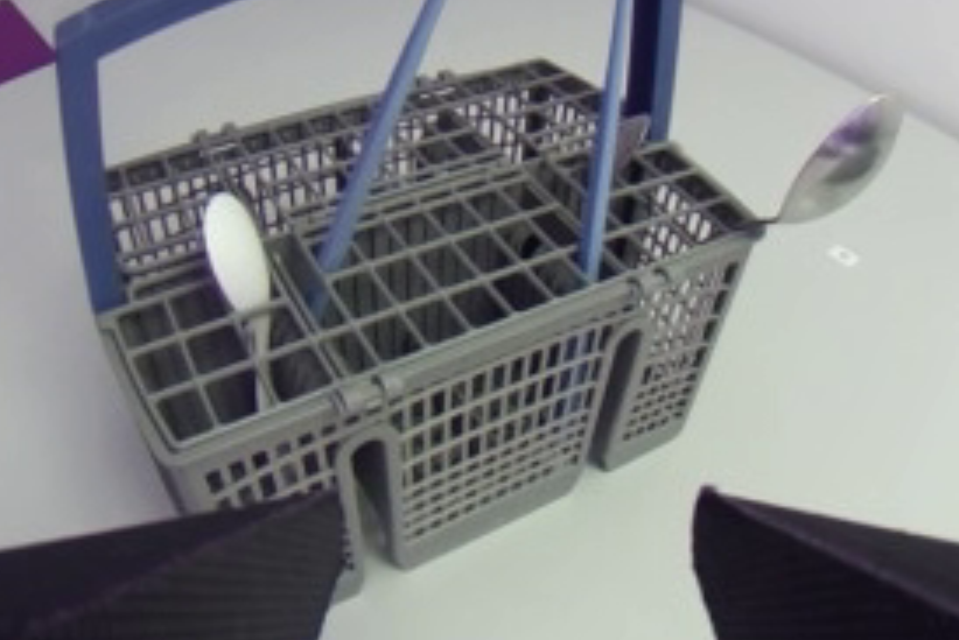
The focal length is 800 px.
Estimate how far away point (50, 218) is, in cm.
43.5
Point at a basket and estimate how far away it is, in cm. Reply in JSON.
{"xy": [463, 372], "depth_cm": 22.9}
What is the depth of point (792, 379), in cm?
39.4
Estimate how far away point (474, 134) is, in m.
0.305
